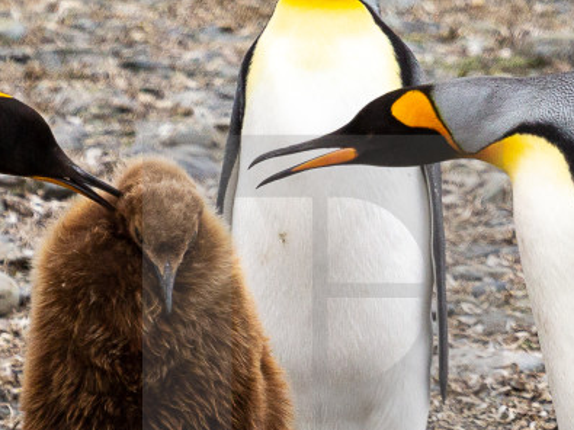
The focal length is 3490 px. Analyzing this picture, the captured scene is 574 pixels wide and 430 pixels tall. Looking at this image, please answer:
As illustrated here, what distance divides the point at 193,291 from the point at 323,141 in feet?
2.38

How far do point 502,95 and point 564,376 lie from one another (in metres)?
0.62

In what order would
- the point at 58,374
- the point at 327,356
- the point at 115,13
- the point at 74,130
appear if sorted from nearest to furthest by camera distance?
the point at 58,374 < the point at 327,356 < the point at 74,130 < the point at 115,13

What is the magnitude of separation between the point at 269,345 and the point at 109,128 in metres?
6.81

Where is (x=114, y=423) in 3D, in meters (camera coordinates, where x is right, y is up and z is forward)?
(-0.35, -0.42, 7.07)

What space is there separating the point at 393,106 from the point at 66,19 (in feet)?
34.2

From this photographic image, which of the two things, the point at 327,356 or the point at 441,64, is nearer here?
the point at 327,356

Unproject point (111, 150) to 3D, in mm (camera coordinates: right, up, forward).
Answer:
(-720, 265, 14330)

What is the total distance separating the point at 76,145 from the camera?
46.7 ft

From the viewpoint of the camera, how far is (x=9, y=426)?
10.1 metres

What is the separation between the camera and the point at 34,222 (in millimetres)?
13209

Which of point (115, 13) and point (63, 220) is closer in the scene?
point (63, 220)

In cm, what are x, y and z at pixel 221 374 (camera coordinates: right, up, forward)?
(-14, -33, 722)

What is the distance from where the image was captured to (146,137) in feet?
48.0

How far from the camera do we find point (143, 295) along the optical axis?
279 inches

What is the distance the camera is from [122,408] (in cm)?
706

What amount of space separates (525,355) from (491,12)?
7.47 meters

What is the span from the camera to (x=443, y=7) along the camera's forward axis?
62.1 feet

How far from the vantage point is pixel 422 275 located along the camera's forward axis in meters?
8.91

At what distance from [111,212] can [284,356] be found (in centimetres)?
161

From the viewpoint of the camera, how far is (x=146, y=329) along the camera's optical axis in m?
7.09

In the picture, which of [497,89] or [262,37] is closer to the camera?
[497,89]

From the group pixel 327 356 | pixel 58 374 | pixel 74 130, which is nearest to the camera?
pixel 58 374
